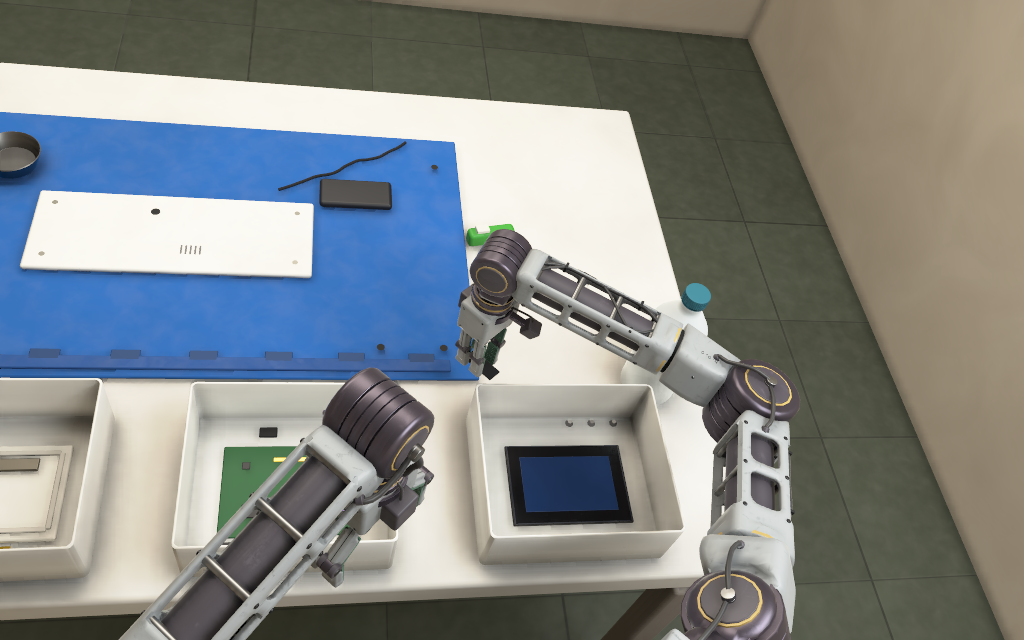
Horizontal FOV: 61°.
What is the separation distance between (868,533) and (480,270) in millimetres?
1657

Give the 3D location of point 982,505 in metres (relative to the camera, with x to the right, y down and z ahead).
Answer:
(1.261, 0.497, 2.325)

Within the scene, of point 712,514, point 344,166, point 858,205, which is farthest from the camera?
point 858,205

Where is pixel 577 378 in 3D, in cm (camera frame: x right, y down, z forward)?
(11.8, 10.5, 156.3)

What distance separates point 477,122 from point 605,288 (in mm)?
826

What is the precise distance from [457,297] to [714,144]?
1918 millimetres

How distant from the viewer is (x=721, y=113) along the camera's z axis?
10.942 feet

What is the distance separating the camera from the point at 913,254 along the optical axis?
2618 mm

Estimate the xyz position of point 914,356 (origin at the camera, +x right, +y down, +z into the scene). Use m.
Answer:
(1.208, 0.110, 2.603)

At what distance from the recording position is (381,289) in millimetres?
1586

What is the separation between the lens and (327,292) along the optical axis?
1.559 meters

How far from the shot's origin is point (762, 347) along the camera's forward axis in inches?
105.25

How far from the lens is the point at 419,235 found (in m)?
1.680

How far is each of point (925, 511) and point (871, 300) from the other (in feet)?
2.334

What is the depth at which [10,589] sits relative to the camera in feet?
3.868

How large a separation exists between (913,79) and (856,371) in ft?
2.967

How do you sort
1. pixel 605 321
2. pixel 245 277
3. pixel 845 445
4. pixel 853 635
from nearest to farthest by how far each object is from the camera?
pixel 605 321
pixel 245 277
pixel 853 635
pixel 845 445

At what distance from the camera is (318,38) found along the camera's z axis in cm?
314.5

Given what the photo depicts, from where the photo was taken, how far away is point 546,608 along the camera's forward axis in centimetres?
206.2

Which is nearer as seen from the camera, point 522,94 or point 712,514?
point 712,514

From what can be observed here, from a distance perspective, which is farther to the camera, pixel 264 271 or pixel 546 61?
pixel 546 61

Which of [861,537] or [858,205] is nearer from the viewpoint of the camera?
[861,537]

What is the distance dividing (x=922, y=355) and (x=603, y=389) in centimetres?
155.2
